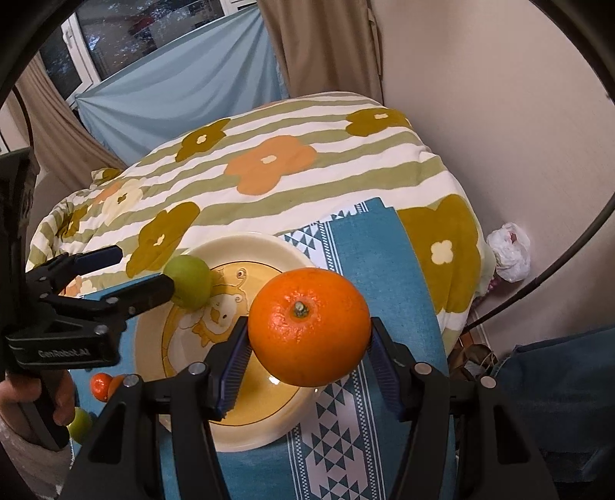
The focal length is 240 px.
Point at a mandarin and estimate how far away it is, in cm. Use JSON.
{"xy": [308, 318], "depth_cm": 9.6}
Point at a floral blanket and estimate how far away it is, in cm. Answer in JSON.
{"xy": [276, 167], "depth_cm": 64.3}
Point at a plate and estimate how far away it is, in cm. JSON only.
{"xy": [173, 337], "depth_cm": 20.9}
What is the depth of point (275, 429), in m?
0.131
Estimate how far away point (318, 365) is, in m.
0.092
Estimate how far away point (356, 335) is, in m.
0.098
